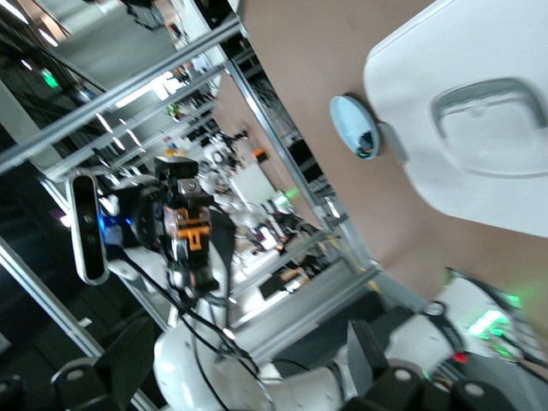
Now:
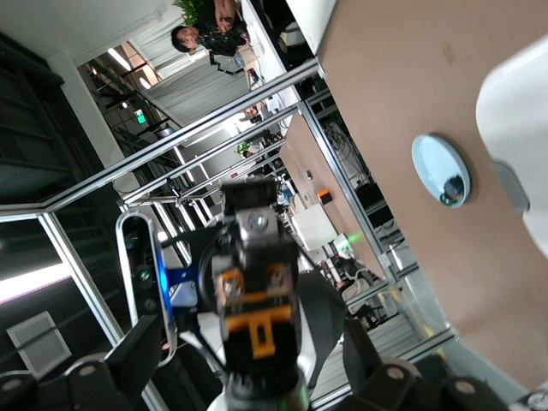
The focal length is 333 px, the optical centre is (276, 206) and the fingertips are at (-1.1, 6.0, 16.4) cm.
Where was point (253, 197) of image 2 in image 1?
[186, 171]
